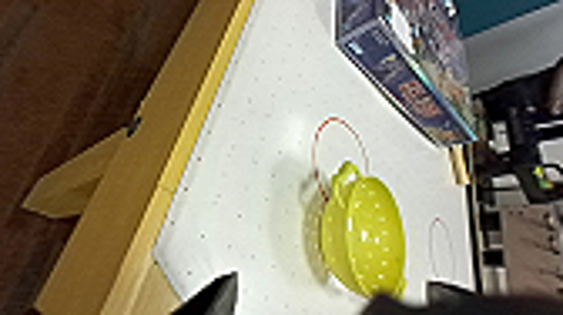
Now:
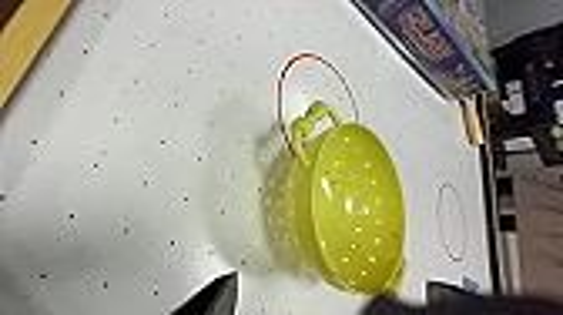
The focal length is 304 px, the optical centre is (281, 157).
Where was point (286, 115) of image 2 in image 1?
[318, 166]
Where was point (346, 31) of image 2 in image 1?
[359, 97]
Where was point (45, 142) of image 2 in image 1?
[192, 189]
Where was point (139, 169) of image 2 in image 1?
[235, 206]
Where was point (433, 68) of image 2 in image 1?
[426, 123]
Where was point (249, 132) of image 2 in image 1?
[296, 179]
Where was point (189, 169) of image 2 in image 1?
[261, 206]
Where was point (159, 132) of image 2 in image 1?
[245, 181]
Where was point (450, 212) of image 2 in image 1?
[440, 244]
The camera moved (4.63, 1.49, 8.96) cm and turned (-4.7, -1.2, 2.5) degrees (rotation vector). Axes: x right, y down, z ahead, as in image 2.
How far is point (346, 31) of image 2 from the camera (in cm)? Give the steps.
Same point in image 1: (359, 97)
Lens distortion: small
Without the rotation = (359, 97) rotated by (4.7, 1.2, -2.5) degrees = (364, 67)
Parallax in y = 67 - 31 = 36 px
Pixels from centre = 67 - 157 = -90 px
Depth = (focal length * move down - pixels from centre * move ahead) / parallax = (304 * 1.49 - (-90) * 8.96) / 36 = (452.96 - (-806.4)) / 36 = 1259.36 / 36 = 35.0 cm
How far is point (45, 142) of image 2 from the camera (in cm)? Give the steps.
Same point in image 1: (192, 189)
Lens distortion: small
Without the rotation = (192, 189) rotated by (4.7, 1.2, -2.5) degrees = (200, 168)
Parallax in x = 200 - 45 = 155 px
Pixels from centre = 200 - 281 = -81 px
Depth = (focal length * move right - pixels from centre * move ahead) / parallax = (304 * 4.63 - (-81) * 8.96) / 155 = (1407.52 - (-725.76)) / 155 = 2133.28 / 155 = 13.8 cm
